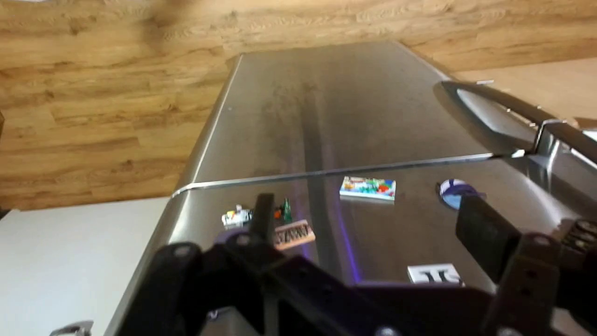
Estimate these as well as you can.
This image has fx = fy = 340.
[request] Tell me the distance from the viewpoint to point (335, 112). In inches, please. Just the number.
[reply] 31.5
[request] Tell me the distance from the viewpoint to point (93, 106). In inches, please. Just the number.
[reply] 65.8
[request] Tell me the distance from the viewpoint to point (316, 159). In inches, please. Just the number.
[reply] 24.6
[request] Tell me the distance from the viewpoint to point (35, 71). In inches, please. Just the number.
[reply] 61.6
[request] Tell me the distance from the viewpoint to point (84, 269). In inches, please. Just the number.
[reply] 62.5
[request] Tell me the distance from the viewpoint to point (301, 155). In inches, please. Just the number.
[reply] 25.3
